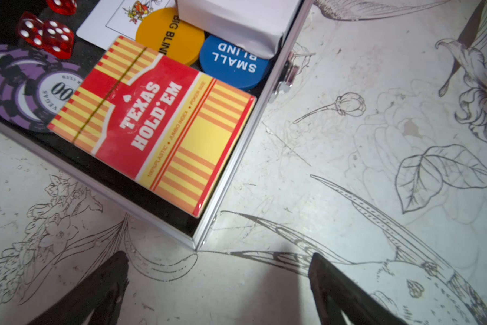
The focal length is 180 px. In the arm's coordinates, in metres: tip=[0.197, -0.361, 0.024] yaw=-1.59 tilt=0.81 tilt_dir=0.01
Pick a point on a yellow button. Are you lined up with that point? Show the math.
Yellow button: at (166, 34)
Where the gripper would land if it went straight down: (220, 258)
Gap right in the picture ≈ -0.035 m
Gap up in the picture ≈ 0.132 m
Picture right, in the arm's axes = (cos(yaw), sin(yaw)) = (cos(-1.59), sin(-1.59)) = (-0.019, -1.000)
Picture up, in the arm's axes = (-sin(yaw), cos(yaw)) = (1.000, -0.019)
Move = gap right * picture right + gap up * picture up = -0.035 * (-0.019, -1.000) + 0.132 * (1.000, -0.019) = (0.133, 0.032) m
Target = tip + move = (0.197, -0.361) + (0.133, 0.032) = (0.330, -0.329) m
Distance to move = sqrt(0.133^2 + 0.032^2) = 0.137 m
Lined up (within 0.02 m)? 0.137 >= 0.02, so no
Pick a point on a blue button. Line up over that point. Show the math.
Blue button: at (228, 63)
Where the gripper would land if it went straight down: (220, 258)
Gap right in the picture ≈ 0.007 m
Gap up in the picture ≈ 0.105 m
Picture right, in the arm's axes = (cos(yaw), sin(yaw)) = (cos(-1.59), sin(-1.59)) = (-0.019, -1.000)
Picture up, in the arm's axes = (-sin(yaw), cos(yaw)) = (1.000, -0.019)
Move = gap right * picture right + gap up * picture up = 0.007 * (-0.019, -1.000) + 0.105 * (1.000, -0.019) = (0.105, -0.009) m
Target = tip + move = (0.197, -0.361) + (0.105, -0.009) = (0.302, -0.370) m
Distance to move = sqrt(0.105^2 + (-0.009)^2) = 0.105 m
Lined up before moving (within 0.02 m)? 0.105 >= 0.02, so no
